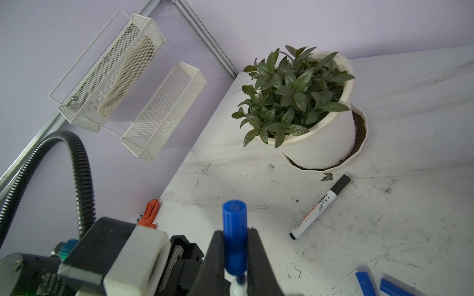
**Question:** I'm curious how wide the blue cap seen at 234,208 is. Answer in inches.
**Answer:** Roughly 0.4 inches.

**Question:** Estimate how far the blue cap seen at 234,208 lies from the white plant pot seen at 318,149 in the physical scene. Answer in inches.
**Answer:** Roughly 8.7 inches.

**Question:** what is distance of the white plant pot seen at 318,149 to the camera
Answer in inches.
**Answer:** Roughly 10.2 inches.

